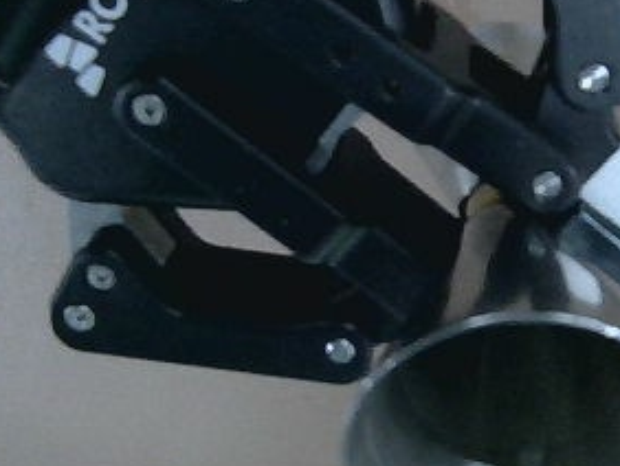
If I drew a straight line from pixel (381, 267) to the cone-shaped steel cup located at (449, 453), how long would it be? -> 0.038 m
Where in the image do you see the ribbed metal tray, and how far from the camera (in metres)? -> Can't see any ribbed metal tray
